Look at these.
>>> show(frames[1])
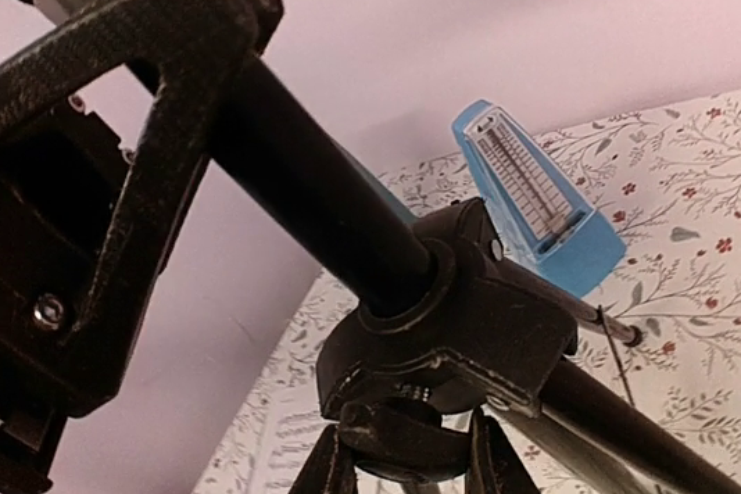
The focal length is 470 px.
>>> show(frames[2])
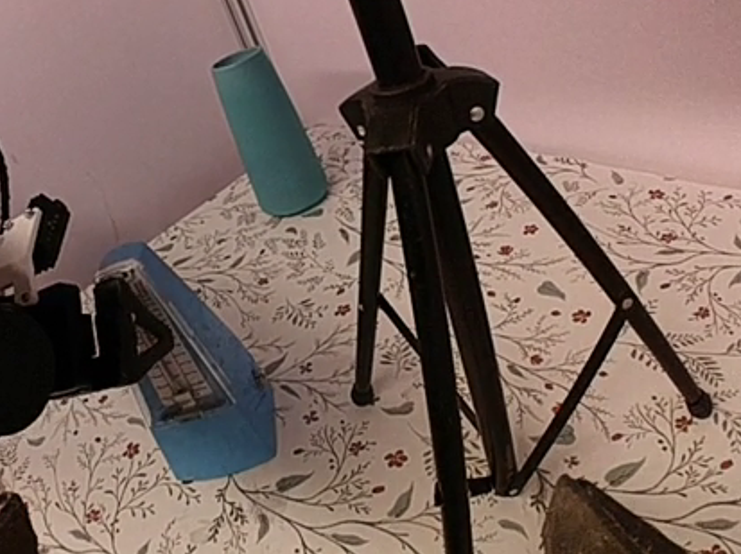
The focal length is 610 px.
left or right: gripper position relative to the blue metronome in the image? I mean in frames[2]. Right.
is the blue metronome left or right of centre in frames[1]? Right.
